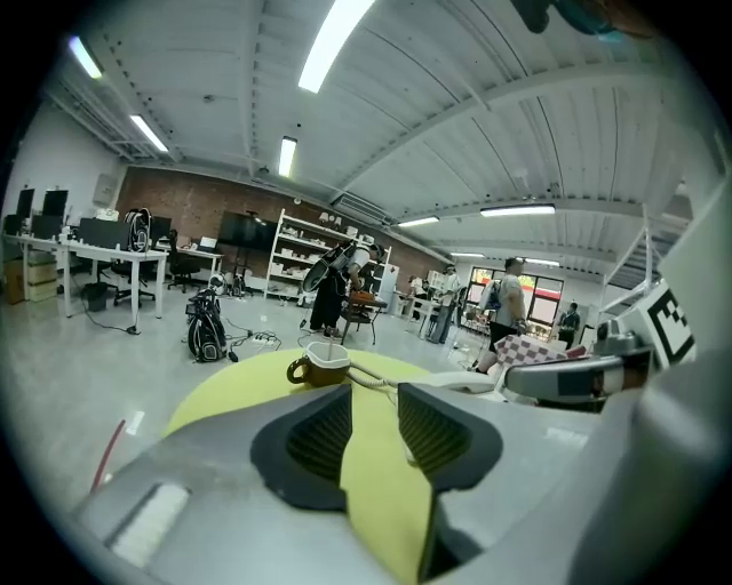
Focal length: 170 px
1. what depth is the cup @ (318, 367) at
Roughly is fine. Spell it out.
one foot
2. From the camera, how far is pixel (238, 249)? Roughly is fine. Spell it out.
ten feet
3. What's the z-distance of pixel (262, 313) from the camera? Roughly is fine. Spell it out.
eight feet
4. The cup @ (318, 367) from pixel (412, 208), distance? Roughly is fine. Spell it out.
thirteen feet
